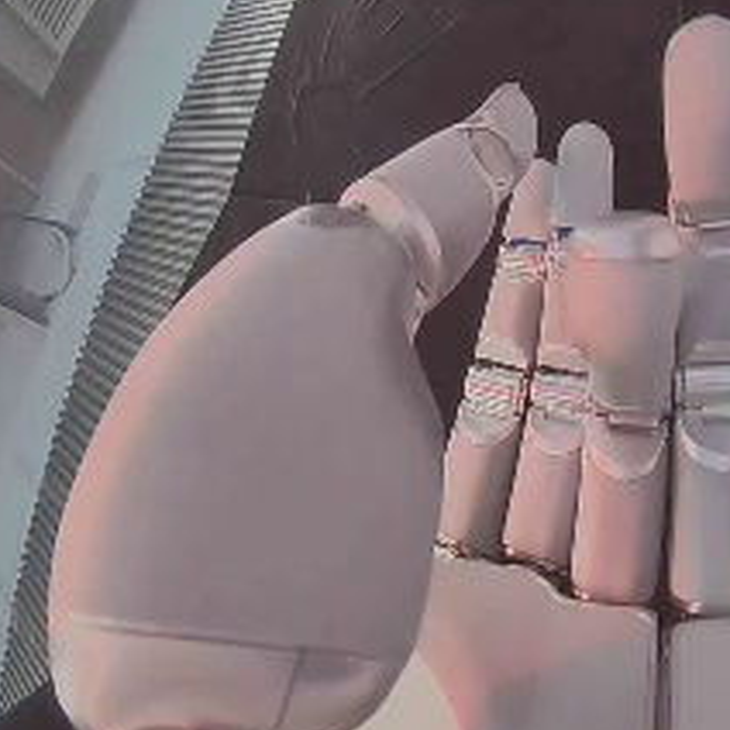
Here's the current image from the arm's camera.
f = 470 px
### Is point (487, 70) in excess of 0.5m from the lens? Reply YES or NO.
YES.

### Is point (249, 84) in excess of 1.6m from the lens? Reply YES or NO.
NO.

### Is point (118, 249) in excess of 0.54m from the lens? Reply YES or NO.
YES.

